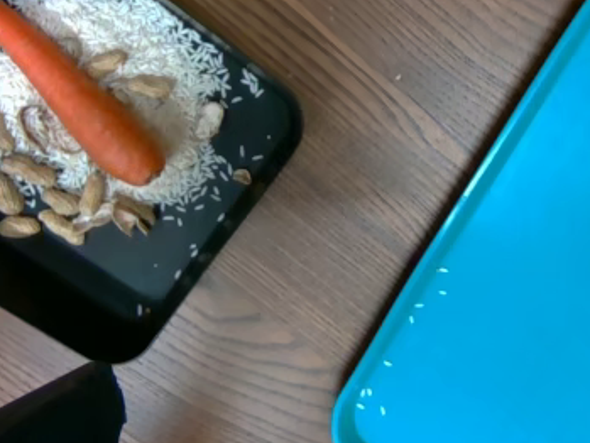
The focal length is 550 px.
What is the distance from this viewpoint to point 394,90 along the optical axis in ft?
1.026

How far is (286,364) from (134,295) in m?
0.103

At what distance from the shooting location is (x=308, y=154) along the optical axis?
0.326 metres

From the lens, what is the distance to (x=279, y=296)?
0.350 meters

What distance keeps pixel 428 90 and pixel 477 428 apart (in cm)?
22.7

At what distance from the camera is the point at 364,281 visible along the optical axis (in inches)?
13.53

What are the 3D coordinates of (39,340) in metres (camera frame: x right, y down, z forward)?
(-0.154, 0.073, 0.369)

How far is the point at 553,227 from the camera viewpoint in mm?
322

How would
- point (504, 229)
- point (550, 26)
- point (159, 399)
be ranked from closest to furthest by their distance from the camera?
1. point (550, 26)
2. point (504, 229)
3. point (159, 399)

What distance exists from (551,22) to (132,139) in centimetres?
24.1

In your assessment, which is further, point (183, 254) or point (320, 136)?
point (183, 254)

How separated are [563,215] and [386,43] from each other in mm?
152

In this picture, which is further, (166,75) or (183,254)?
(183,254)

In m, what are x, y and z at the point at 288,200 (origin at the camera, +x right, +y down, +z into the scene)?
(-0.003, -0.013, 0.334)

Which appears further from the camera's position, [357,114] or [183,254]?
[183,254]

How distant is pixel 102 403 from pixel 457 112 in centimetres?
26.7

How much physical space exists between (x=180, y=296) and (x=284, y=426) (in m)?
0.113

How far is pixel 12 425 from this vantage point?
0.077 m

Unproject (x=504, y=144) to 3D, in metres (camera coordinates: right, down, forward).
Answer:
(0.124, -0.045, 0.308)

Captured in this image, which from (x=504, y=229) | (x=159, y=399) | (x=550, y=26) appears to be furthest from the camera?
(x=159, y=399)

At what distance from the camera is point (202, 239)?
34.2 centimetres

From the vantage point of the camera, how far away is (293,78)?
316mm

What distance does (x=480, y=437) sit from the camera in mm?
362
